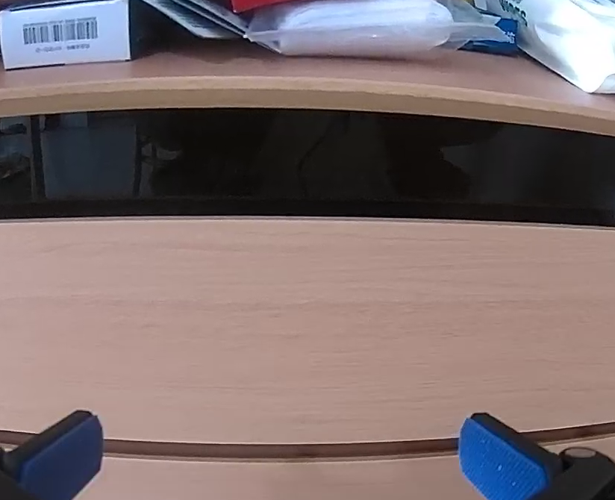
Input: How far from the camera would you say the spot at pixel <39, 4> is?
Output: 227 mm
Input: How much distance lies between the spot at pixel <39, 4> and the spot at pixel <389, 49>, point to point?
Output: 167 mm
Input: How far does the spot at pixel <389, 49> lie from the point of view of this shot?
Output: 238 mm
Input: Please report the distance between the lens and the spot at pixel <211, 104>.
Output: 215 mm
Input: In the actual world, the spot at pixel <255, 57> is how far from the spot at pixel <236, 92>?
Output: 37 mm
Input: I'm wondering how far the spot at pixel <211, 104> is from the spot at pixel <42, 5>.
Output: 106 mm
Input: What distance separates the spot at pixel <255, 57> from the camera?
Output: 240 mm
